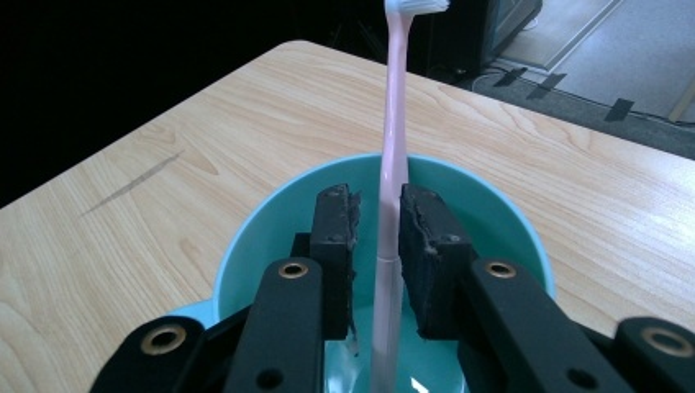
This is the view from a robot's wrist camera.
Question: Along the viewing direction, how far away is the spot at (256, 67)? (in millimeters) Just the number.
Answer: 395

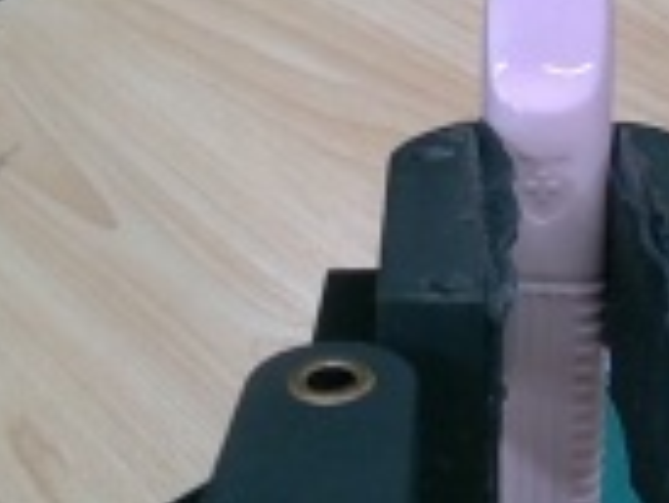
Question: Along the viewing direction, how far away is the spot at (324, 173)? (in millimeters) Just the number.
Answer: 312

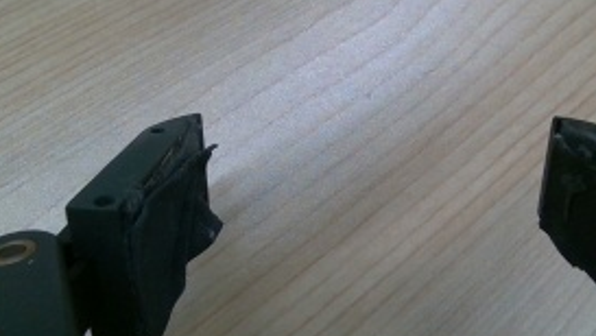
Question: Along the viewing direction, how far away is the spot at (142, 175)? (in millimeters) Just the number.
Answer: 72

